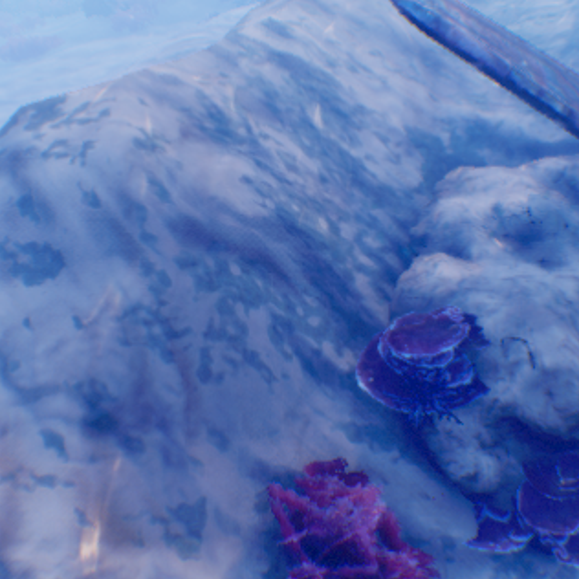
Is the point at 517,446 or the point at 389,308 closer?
the point at 517,446

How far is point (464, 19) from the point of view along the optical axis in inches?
254

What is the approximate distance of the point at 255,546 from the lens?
5153 millimetres

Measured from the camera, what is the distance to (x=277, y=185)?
22.1ft

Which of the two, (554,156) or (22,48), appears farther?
(22,48)

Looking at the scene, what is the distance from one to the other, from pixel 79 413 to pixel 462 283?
415cm

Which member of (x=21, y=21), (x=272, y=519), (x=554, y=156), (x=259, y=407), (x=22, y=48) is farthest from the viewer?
(x=21, y=21)

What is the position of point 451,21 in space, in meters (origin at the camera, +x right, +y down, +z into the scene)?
(1.73, -2.88, 6.03)

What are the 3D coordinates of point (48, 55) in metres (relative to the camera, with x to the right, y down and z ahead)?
(-9.39, -9.13, 21.82)

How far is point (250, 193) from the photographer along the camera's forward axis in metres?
6.44

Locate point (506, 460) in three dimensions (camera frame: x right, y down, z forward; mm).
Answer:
(2082, 1614, 5881)

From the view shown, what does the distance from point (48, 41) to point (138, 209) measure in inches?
822

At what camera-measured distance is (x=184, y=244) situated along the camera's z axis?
5796mm

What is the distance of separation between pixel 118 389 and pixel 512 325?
3.84 m

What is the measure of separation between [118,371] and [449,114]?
6.42 meters

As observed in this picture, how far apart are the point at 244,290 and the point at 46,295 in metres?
1.87

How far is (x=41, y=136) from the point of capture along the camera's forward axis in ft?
19.9

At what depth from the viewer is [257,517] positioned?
5307 millimetres

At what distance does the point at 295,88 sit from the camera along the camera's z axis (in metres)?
7.60

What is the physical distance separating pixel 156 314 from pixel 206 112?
2.62m

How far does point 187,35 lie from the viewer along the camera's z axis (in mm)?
16882

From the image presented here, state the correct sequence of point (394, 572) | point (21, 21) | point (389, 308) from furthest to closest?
point (21, 21), point (389, 308), point (394, 572)

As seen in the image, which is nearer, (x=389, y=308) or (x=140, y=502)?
(x=140, y=502)
